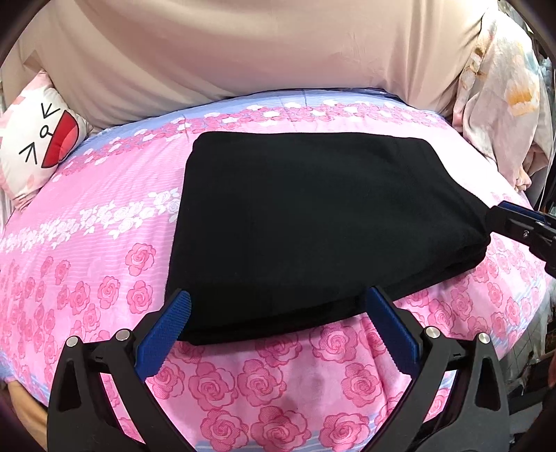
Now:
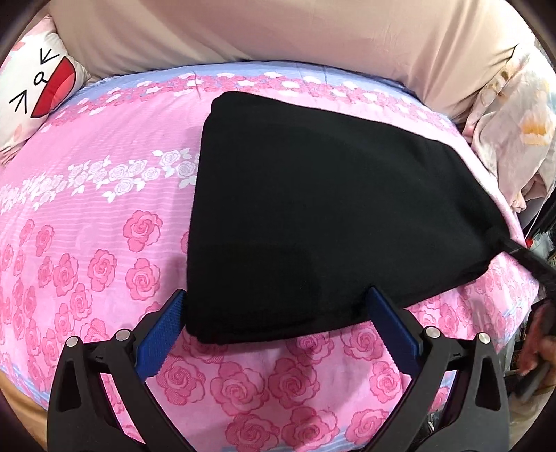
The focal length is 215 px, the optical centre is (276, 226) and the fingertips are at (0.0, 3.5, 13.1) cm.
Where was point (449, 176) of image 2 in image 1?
[423, 169]
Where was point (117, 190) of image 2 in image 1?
[120, 228]
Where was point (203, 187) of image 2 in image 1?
[184, 219]
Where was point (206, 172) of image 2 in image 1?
[187, 206]
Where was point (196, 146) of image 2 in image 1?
[182, 185]
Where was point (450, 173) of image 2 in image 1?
[424, 166]
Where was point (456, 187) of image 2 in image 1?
[431, 179]
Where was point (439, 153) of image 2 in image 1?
[411, 149]
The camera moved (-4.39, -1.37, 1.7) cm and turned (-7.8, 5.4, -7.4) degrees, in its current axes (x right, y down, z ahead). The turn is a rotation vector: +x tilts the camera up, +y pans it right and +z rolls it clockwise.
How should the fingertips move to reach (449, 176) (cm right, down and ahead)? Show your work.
In image 1: (423, 169)
Lens distortion: too large to triangulate
Depth by eye ≈ 18.1 cm
Right of the camera ≈ 19.8 cm
Down from the camera ≈ -5.7 cm
From the fingertips = (right, down, depth) - fingertips = (19.8, -5.7, 18.1) - (0.0, 3.5, 13.1) = (19.8, -9.2, 5.0) cm
Would the fingertips close on that exact spot? no
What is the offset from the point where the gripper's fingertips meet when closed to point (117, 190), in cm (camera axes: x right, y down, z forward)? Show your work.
In image 1: (120, 228)
Lens distortion: too large to triangulate
Depth by eye ≈ 17.2 cm
Right of the camera ≈ -16.2 cm
Down from the camera ≈ -3.7 cm
From the fingertips = (right, down, depth) - fingertips = (-16.2, -3.7, 17.2) - (0.0, 3.5, 13.1) = (-16.2, -7.2, 4.1) cm
Would the fingertips close on that exact spot? no
